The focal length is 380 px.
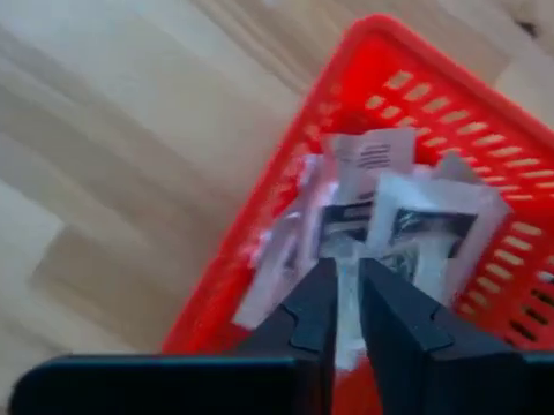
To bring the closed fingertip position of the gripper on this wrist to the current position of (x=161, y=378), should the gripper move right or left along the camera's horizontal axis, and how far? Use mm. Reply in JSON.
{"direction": "left", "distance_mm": 32}

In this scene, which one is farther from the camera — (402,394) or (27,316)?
(27,316)

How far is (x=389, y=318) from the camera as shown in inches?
2.85

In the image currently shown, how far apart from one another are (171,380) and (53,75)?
0.163 metres

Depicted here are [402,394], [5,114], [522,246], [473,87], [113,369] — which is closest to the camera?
[113,369]

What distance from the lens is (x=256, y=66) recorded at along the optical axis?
157mm

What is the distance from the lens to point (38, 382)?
3.8cm

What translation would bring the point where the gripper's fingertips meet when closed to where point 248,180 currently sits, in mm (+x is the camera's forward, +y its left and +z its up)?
(57, 33, 31)

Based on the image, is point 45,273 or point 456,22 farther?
point 45,273

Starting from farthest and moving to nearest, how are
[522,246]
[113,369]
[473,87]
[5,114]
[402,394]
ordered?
1. [5,114]
2. [522,246]
3. [473,87]
4. [402,394]
5. [113,369]

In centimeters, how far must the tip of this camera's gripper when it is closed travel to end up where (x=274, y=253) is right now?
4.0

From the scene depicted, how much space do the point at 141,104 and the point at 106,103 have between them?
0.046 feet

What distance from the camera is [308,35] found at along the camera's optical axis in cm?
15.4

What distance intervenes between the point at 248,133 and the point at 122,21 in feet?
0.217

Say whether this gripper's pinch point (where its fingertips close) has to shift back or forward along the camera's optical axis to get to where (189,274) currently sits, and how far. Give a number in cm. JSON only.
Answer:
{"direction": "forward", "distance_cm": 6.4}

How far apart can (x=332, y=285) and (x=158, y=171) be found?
0.349 ft

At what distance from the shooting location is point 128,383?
0.121 feet

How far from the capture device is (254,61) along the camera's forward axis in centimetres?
15.6

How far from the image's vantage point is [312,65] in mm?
156

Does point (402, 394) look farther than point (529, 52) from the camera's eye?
No

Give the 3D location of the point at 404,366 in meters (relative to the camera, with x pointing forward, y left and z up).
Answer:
(0.065, -0.023, -0.029)

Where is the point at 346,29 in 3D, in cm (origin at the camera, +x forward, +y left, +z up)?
(15.3, -2.9, 7.4)

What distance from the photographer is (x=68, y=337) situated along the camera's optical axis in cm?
17.8

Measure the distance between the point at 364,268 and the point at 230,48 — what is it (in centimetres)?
10.9

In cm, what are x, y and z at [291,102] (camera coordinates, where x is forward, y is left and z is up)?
(15.9, -0.6, 4.5)

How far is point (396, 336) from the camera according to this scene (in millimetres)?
68
